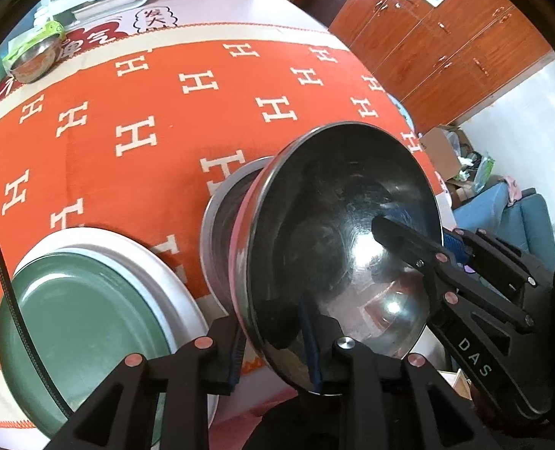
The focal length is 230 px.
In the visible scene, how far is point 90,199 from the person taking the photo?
17.2 cm

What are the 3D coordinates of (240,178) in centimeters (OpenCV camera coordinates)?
(-2.7, -3.5, 17.2)

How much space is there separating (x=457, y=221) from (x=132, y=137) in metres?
1.422

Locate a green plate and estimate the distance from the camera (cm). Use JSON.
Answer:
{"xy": [84, 325], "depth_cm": 12.7}

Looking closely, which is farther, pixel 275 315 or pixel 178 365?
pixel 275 315

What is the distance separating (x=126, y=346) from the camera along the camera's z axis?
136 millimetres

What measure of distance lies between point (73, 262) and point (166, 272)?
0.268ft

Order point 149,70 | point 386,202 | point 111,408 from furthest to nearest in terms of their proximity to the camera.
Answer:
1. point 149,70
2. point 386,202
3. point 111,408

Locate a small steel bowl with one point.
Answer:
(34, 63)

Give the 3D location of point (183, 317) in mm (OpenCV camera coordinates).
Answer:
(-71, 70, 159)

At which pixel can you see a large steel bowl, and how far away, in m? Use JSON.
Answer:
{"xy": [335, 226], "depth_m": 0.138}

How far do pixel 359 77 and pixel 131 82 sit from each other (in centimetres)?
40.4

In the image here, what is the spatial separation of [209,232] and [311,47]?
1.450ft

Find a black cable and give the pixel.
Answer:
(16, 315)

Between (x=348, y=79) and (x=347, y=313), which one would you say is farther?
(x=348, y=79)

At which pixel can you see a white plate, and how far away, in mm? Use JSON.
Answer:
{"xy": [143, 252], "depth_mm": 163}

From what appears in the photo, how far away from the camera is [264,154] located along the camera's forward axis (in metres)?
0.249

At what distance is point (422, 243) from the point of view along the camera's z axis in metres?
0.110

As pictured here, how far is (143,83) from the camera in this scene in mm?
228

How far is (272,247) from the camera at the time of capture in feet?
0.407

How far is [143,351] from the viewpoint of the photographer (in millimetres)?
136

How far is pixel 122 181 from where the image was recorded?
0.620 feet
